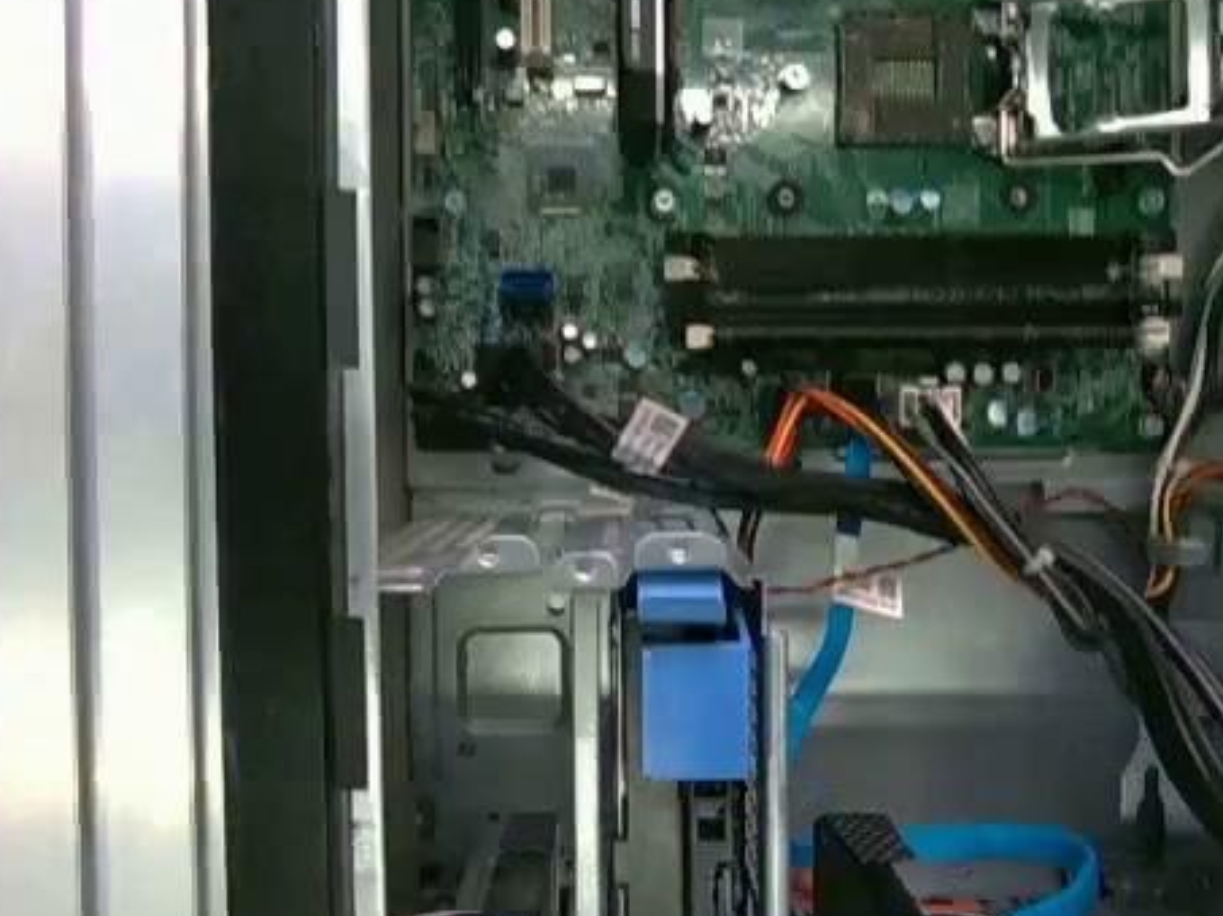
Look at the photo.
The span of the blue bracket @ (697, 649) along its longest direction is 4 cm.
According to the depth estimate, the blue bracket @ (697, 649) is 21 cm from the camera.
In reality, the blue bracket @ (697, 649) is 2 cm wide.
